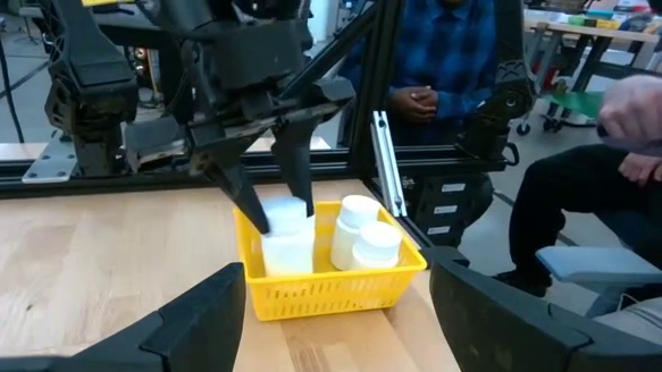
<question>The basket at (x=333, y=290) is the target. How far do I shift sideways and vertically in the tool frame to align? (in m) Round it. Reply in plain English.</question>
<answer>The alignment correction needed for the basket at (x=333, y=290) in gripper coordinates is 0.02 meters to the right and 0.11 meters down.</answer>
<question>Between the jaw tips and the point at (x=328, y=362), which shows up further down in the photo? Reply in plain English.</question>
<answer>The point at (x=328, y=362) is further down in the photo.</answer>
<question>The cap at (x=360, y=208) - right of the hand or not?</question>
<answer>yes</answer>
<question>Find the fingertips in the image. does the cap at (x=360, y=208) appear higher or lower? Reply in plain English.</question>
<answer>The cap at (x=360, y=208) is higher in the image.</answer>
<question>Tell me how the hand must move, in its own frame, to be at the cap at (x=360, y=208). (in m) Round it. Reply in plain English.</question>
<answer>In the end effector's own frame, reaching the cap at (x=360, y=208) takes a move of 0.05 meters to the right, 0.07 meters down and 0.24 meters forward.</answer>
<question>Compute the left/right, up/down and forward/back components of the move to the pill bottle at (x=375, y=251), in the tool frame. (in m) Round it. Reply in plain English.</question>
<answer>In the end effector's own frame, reaching the pill bottle at (x=375, y=251) takes a move of 0.05 meters to the right, 0.08 meters down and 0.18 meters forward.</answer>
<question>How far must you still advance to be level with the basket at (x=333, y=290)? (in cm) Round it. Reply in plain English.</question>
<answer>The approach depth from the fingertips to the basket at (x=333, y=290) is about 17 centimeters.</answer>
